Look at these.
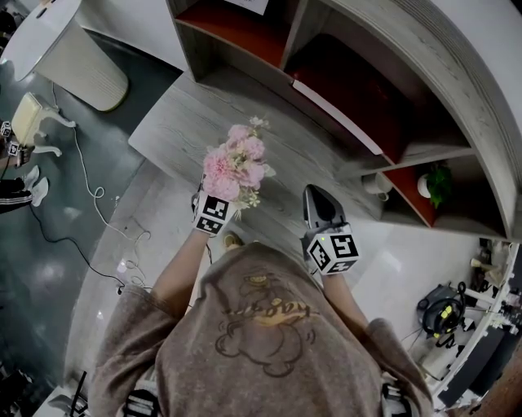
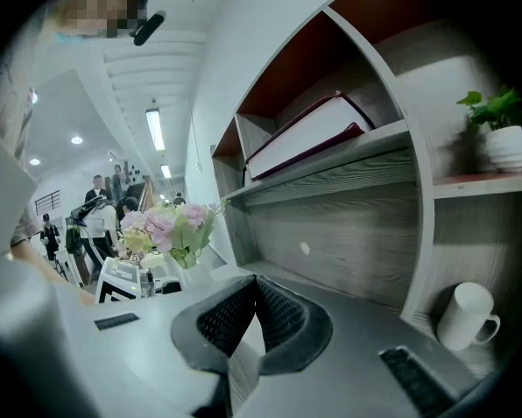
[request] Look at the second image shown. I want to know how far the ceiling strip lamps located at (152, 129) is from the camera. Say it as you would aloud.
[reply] one hundred fifty-two centimetres
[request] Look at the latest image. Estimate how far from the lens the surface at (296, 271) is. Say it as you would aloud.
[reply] forty-five centimetres
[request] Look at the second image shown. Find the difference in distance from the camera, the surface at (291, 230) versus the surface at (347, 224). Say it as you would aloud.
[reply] sixteen centimetres
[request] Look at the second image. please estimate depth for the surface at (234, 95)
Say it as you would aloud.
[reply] fifty-eight centimetres
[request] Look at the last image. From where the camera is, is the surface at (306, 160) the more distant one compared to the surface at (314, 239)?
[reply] no
